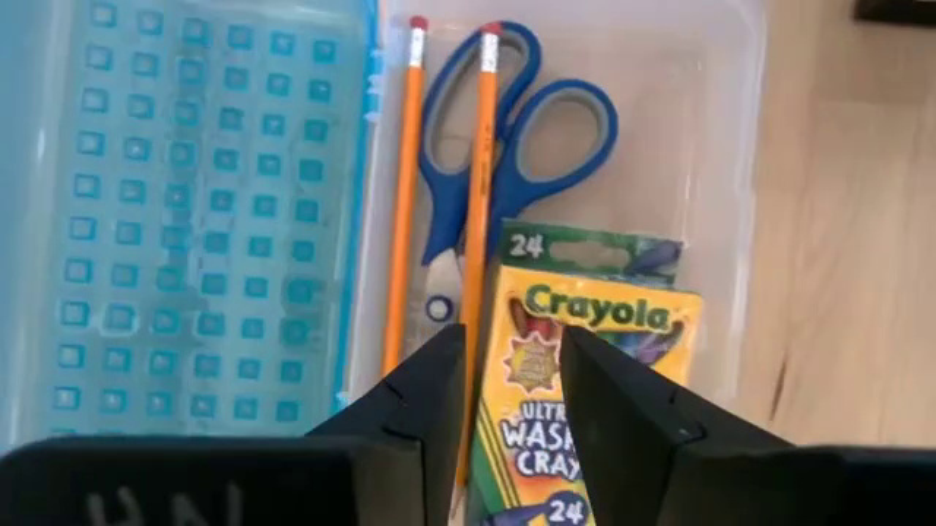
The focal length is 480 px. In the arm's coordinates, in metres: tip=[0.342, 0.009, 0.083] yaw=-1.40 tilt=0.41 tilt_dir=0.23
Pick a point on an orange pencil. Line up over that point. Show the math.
Orange pencil: pixel (417, 22)
Going straight down, the gripper lands at: (506, 333)
Gap right in the picture ~ -0.032 m
Gap up in the picture ~ 0.118 m
Picture right, in the arm's axes = (cos(yaw), sin(yaw)) = (cos(-1.40), sin(-1.40)) = (0.170, -0.985)
Picture up, in the arm's axes = (-sin(yaw), cos(yaw)) = (0.985, 0.170)
Move = gap right * picture right + gap up * picture up = -0.032 * (0.170, -0.985) + 0.118 * (0.985, 0.170) = (0.111, 0.052) m
New position = tip + move = (0.342, 0.009) + (0.111, 0.052) = (0.453, 0.061) m
Length of the move = sqrt(0.111**2 + 0.052**2) = 0.123 m
Lined up before the move (within 0.02 m)? 0.123 >= 0.02, so no
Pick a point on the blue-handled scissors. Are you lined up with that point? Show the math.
Blue-handled scissors: pixel (518, 190)
Going straight down, the gripper lands at: (506, 333)
Gap right in the picture ~ 0.006 m
Gap up in the picture ~ 0.055 m
Picture right, in the arm's axes = (cos(yaw), sin(yaw)) = (cos(-1.40), sin(-1.40)) = (0.170, -0.985)
Picture up, in the arm's axes = (-sin(yaw), cos(yaw)) = (0.985, 0.170)
Move = gap right * picture right + gap up * picture up = 0.006 * (0.170, -0.985) + 0.055 * (0.985, 0.170) = (0.055, 0.003) m
New position = tip + move = (0.342, 0.009) + (0.055, 0.003) = (0.397, 0.012) m
Length of the move = sqrt(0.055**2 + 0.003**2) = 0.055 m
Lined up (within 0.02 m)? 0.055 >= 0.02, so no
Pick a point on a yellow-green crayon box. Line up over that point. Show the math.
Yellow-green crayon box: pixel (528, 484)
Going straight down, the gripper lands at: (506, 333)
Gap right in the picture ~ 0.008 m
Gap up in the picture ~ -0.054 m
Picture right, in the arm's axes = (cos(yaw), sin(yaw)) = (cos(-1.40), sin(-1.40)) = (0.170, -0.985)
Picture up, in the arm's axes = (-sin(yaw), cos(yaw)) = (0.985, 0.170)
Move = gap right * picture right + gap up * picture up = 0.008 * (0.170, -0.985) + (-0.054) * (0.985, 0.170) = (-0.052, -0.017) m
New position = tip + move = (0.342, 0.009) + (-0.052, -0.017) = (0.290, -0.008) m
Length of the move = sqrt((-0.052)**2 + (-0.017)**2) = 0.055 m
Lined up before the move (within 0.02 m)? 0.055 >= 0.02, so no
